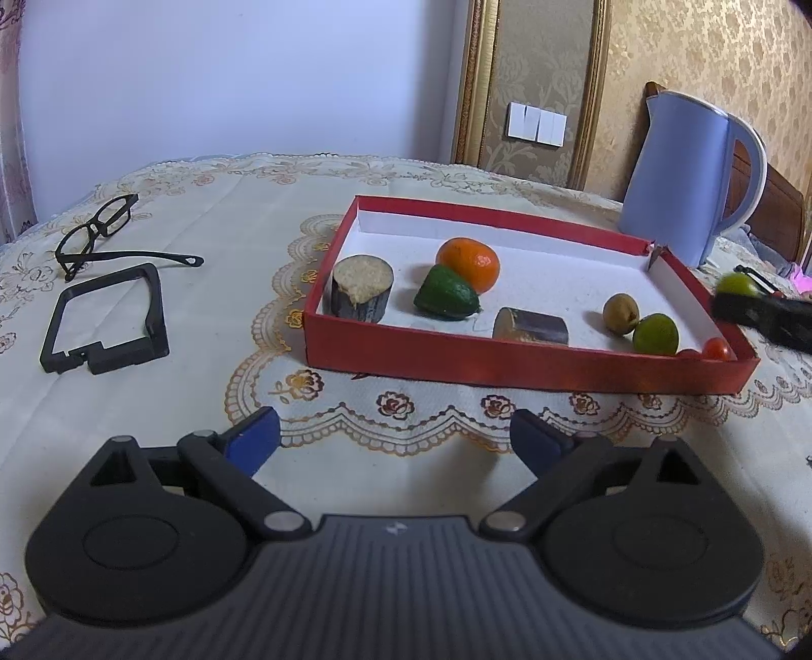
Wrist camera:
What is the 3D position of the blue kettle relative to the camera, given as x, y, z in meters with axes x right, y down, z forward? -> [0.355, -0.154, 0.370]
